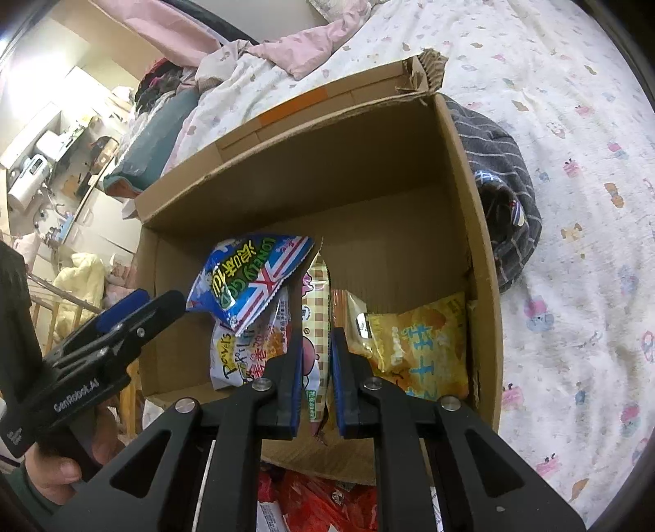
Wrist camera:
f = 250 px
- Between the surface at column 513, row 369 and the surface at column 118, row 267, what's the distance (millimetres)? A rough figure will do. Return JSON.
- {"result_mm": 2492}
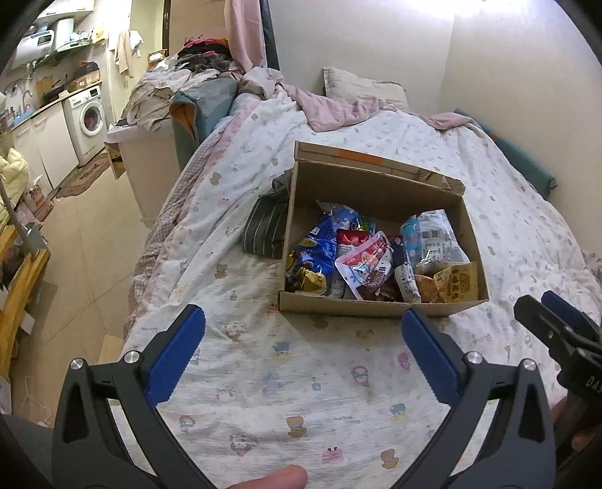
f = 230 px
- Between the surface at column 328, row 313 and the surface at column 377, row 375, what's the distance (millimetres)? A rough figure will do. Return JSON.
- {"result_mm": 103}
